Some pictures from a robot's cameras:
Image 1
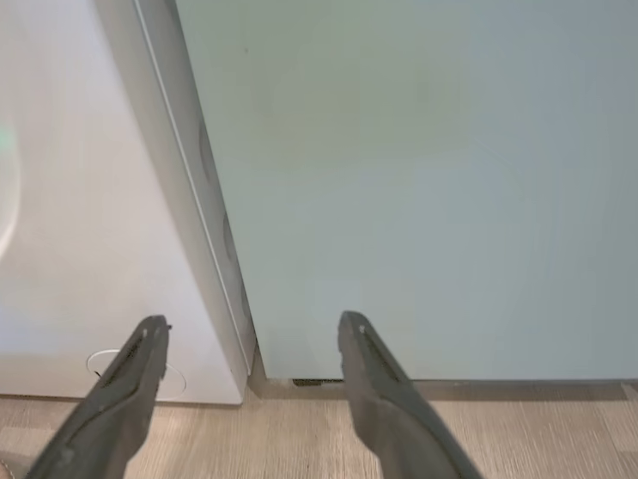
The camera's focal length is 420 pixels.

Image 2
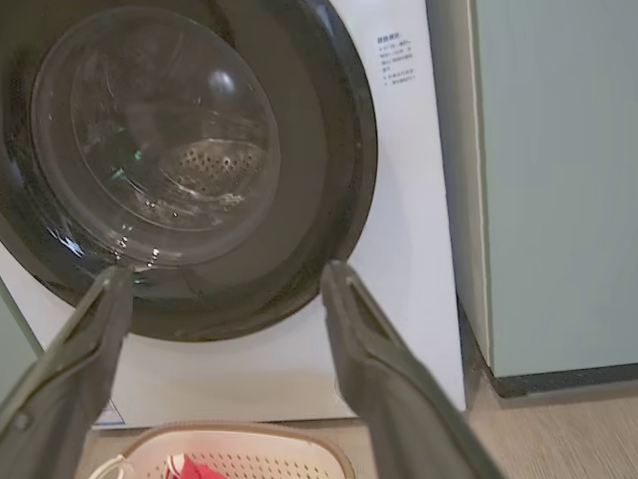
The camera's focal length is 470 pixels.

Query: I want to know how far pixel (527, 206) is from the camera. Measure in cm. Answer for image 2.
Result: 54cm
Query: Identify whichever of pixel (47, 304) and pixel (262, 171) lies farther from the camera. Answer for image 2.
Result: Pixel (47, 304)
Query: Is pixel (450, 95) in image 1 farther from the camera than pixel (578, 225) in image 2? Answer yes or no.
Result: No
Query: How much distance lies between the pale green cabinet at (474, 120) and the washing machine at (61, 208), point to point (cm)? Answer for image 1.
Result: 27cm
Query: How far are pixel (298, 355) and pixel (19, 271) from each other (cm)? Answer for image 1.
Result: 26cm
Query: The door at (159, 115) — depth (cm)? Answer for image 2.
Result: 51cm
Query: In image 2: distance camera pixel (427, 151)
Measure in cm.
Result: 50cm
